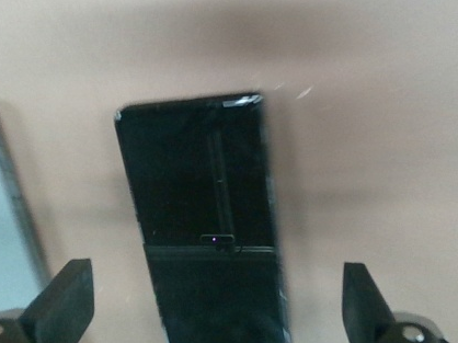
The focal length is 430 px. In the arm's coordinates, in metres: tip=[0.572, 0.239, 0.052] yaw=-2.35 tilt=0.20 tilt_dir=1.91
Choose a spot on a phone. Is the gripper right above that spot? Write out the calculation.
Phone: at (208, 226)
Where the gripper would land: (235, 211)
Offset right in the image ≈ -0.013 m
Offset up in the image ≈ -0.009 m
Image right, in the arm's axes = (cos(yaw), sin(yaw)) = (cos(-2.35), sin(-2.35)) = (-0.703, -0.711)
Image up, in the arm's axes = (-sin(yaw), cos(yaw)) = (0.711, -0.703)
Move = offset right × image right + offset up × image up = -0.013 × (-0.703, -0.711) + (-0.009) × (0.711, -0.703) = (0.003, 0.016) m
Target = tip + move = (0.572, 0.239) + (0.003, 0.016) = (0.575, 0.255) m
Distance to move = √(0.003² + 0.016²) = 0.016 m
Lined up (within 0.02 m)? 0.016 < 0.02, so yes
